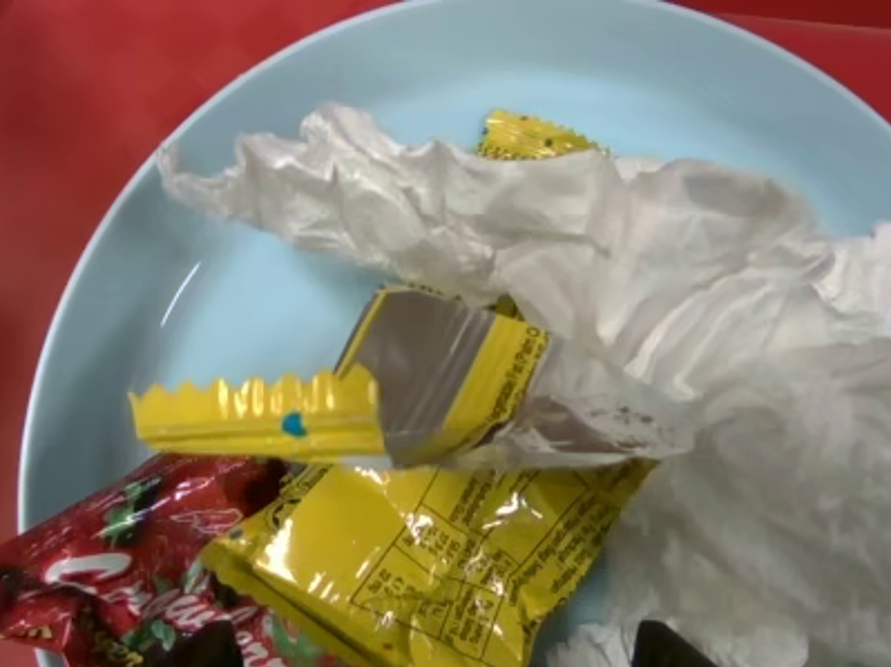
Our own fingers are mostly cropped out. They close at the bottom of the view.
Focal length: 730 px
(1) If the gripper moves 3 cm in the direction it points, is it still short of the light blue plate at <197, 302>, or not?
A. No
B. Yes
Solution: B.
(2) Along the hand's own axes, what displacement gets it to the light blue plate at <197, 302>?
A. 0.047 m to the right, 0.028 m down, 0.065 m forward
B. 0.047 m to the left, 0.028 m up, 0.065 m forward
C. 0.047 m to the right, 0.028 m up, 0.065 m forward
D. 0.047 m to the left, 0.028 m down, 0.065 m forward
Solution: B.
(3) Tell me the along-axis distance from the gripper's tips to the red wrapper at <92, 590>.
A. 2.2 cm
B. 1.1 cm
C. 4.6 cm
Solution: B.
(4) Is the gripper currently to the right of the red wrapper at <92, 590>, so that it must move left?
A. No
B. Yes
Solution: B.
